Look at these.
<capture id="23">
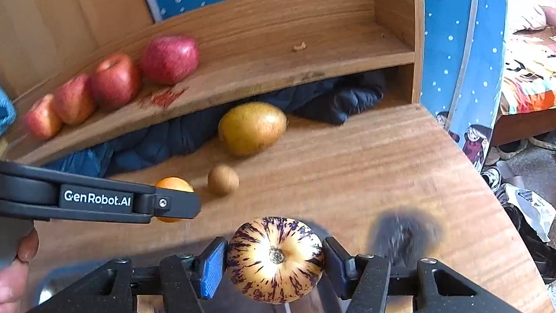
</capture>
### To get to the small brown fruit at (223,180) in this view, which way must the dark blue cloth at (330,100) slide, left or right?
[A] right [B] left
B

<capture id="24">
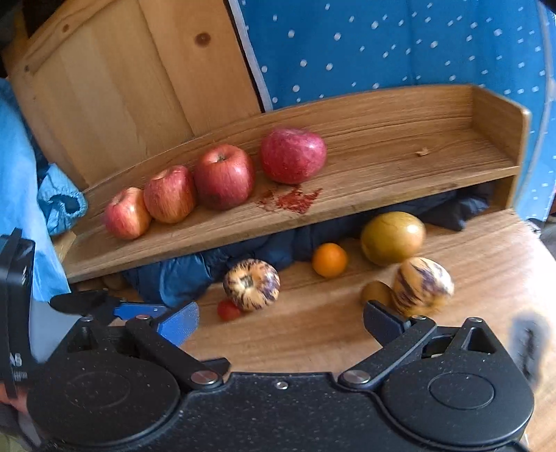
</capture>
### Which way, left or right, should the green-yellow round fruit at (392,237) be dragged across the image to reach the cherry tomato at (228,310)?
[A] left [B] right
A

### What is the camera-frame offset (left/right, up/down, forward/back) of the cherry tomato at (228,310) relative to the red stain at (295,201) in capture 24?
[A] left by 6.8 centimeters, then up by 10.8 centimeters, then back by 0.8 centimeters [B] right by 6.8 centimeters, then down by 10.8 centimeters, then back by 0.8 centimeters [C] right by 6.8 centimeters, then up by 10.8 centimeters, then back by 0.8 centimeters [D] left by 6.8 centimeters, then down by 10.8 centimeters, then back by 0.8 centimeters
D

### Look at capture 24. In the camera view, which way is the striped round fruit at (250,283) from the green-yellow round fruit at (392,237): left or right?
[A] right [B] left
B

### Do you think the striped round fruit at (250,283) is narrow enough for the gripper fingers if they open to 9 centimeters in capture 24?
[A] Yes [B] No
A

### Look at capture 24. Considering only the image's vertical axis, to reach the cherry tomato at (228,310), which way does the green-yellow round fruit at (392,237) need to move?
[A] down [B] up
A

